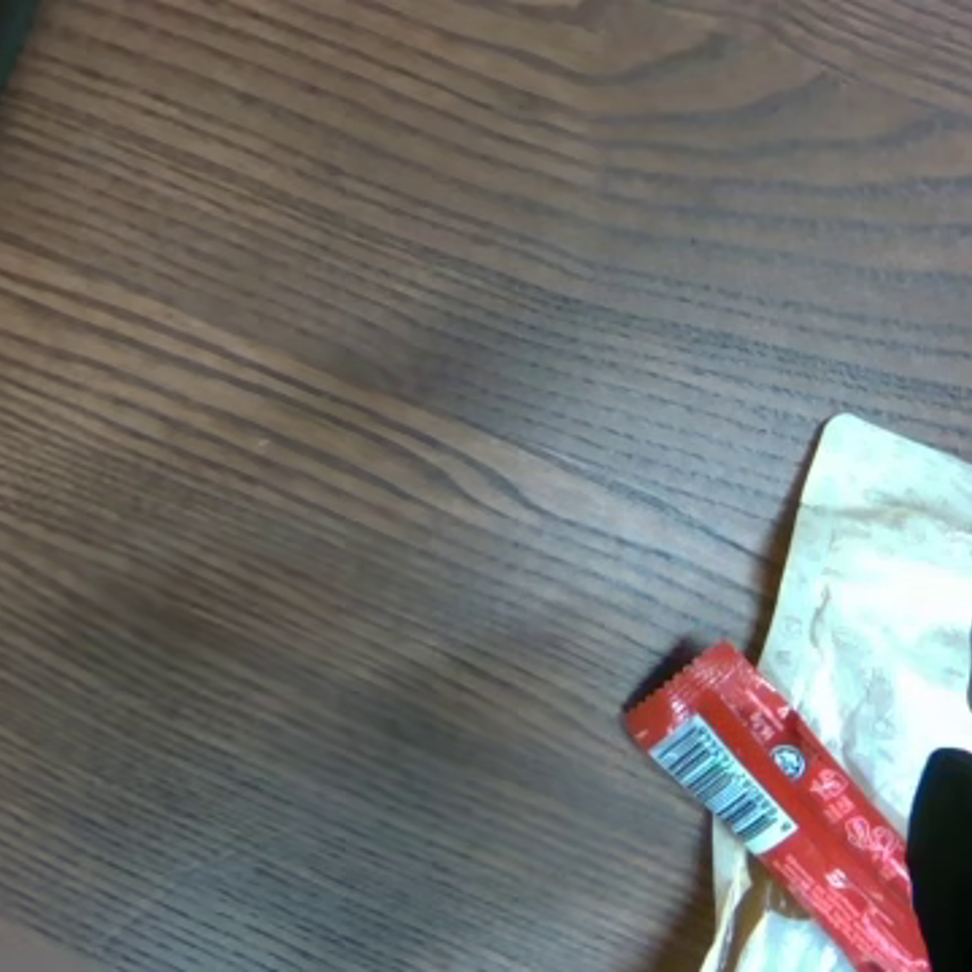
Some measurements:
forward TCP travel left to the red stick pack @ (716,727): 90 mm
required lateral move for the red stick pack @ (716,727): right
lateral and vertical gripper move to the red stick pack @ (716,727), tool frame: right 67 mm and down 69 mm
